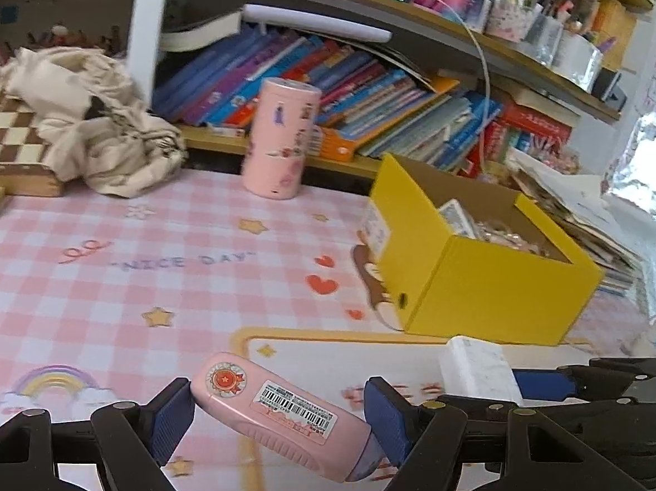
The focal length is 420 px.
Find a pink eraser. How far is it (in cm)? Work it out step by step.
Location: (251, 400)
Endpoints: (271, 449), (302, 389)
Size in the image = √((302 − 271)² + (449 − 389)²) = 68 px
Real size ≈ 2.3 cm
Depth = focal length × real size / size in the image = 420 × 2.3 / 68 = 14.2 cm
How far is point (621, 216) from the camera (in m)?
1.015
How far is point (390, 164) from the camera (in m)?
0.484
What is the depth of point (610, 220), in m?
0.673
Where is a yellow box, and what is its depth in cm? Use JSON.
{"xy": [449, 284], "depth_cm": 36.8}
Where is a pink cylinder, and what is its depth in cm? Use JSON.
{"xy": [288, 103], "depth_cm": 50.1}
